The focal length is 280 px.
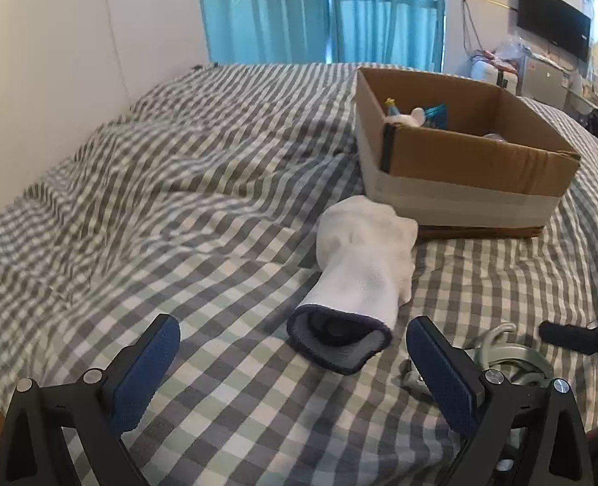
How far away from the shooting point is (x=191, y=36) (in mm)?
577

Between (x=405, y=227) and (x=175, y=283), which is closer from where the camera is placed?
(x=175, y=283)

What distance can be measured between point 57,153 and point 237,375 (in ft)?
1.701

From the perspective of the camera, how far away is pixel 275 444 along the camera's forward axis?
0.093m

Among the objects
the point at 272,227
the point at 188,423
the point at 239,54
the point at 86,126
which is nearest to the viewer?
the point at 188,423

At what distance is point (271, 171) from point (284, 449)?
0.878 feet

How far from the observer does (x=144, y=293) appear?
14.0 cm

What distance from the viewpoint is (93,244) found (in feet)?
0.882

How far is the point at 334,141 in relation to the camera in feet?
1.134

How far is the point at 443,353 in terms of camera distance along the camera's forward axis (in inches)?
3.07

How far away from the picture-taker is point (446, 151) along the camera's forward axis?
0.173 metres

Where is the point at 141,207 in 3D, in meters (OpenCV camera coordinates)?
(-0.171, -0.038, 0.269)

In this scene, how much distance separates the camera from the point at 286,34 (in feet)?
3.788

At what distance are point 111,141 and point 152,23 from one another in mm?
398

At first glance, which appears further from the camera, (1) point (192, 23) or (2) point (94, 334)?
(1) point (192, 23)

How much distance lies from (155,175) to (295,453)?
11.88 inches

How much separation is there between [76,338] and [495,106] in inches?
19.74

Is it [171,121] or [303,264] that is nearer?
[303,264]

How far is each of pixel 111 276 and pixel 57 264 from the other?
0.192 m

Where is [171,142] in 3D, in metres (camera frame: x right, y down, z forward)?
(-0.171, -0.135, 0.331)

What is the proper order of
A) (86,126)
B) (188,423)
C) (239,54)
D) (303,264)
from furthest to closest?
(239,54), (86,126), (303,264), (188,423)

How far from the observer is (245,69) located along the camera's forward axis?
62.6 centimetres

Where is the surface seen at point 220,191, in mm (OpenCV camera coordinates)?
(-83, -54, 286)
